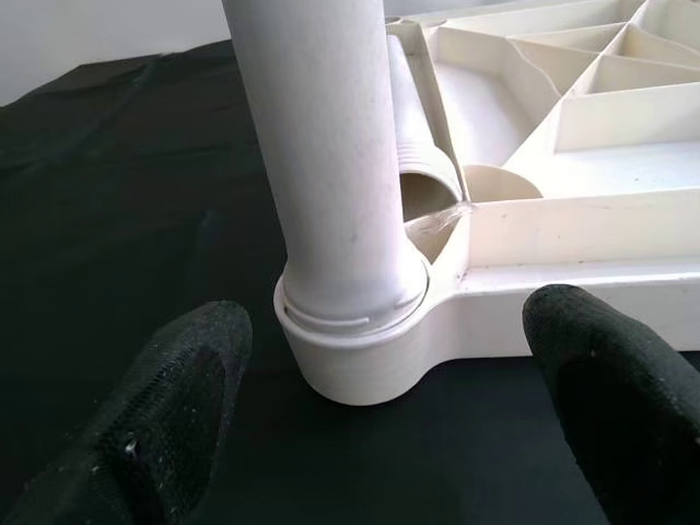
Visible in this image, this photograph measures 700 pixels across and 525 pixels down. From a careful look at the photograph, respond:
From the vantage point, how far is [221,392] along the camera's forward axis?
0.081 meters

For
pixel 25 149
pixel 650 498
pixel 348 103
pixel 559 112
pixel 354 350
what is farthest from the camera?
pixel 25 149

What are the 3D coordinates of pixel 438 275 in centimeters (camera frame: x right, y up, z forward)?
(2.8, -0.5, 14.4)

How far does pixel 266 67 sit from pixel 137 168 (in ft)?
0.946

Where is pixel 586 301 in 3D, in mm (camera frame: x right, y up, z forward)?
(44, -8, 82)

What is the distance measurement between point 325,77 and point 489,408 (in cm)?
11.2

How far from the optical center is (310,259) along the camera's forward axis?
12.3 cm

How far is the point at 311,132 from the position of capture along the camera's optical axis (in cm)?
9.7

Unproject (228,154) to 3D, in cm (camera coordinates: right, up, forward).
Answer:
(-9.5, 8.0, 34.0)

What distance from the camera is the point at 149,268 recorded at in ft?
0.747

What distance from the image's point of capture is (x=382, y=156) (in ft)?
0.347

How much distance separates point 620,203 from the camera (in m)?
0.150

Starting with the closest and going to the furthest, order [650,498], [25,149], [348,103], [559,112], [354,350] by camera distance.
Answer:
[650,498], [348,103], [354,350], [559,112], [25,149]

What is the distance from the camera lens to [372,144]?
0.334 feet

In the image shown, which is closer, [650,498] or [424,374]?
[650,498]

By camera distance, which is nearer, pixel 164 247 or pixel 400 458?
pixel 400 458

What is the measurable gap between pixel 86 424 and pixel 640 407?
0.077 m

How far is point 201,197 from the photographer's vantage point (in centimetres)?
28.6

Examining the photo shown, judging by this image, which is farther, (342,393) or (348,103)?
(342,393)

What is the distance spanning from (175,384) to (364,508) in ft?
0.273

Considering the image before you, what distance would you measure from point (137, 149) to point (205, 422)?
0.357 metres

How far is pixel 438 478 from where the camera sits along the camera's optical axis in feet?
0.423

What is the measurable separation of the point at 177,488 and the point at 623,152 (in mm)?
262
